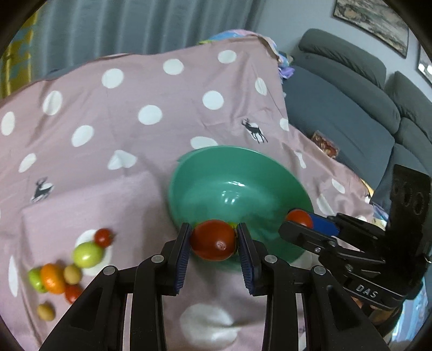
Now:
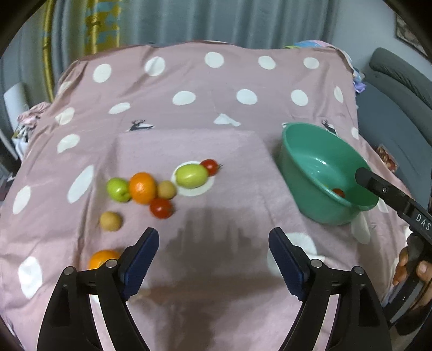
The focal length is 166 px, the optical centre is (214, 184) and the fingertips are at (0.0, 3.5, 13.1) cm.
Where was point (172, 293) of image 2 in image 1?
out of view
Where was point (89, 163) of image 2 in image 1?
[10, 252]
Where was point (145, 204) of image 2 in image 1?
[62, 293]
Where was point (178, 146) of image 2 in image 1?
[73, 214]
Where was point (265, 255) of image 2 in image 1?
[178, 325]
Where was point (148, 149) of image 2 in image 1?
[49, 224]
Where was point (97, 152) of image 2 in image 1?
[13, 235]
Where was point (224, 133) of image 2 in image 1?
[114, 185]
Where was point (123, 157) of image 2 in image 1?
[32, 239]
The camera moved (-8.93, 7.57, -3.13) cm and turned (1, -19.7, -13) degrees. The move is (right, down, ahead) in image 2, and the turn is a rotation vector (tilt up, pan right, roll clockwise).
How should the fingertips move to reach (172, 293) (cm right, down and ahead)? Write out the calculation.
In image 1: out of view, so can't triangulate
Estimated depth ≈ 13.7 cm
Right of the camera ≈ -4.2 cm
Down from the camera ≈ 11.0 cm
From the fingertips = (right, down, depth) − fingertips = (-4.2, 11.0, 13.7) − (0.0, 3.5, 13.1) = (-4.2, 7.5, 0.6) cm
Between the fingers? no
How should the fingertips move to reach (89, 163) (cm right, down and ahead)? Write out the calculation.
In image 1: (10, 252)
Lens distortion: too large to triangulate
Estimated depth ≈ 22.6 cm
Right of the camera ≈ -21.6 cm
Down from the camera ≈ -3.6 cm
From the fingertips = (right, down, depth) − fingertips = (-21.6, -3.6, 22.6) − (0.0, 3.5, 13.1) = (-21.6, -7.1, 9.5) cm
Between the fingers? no
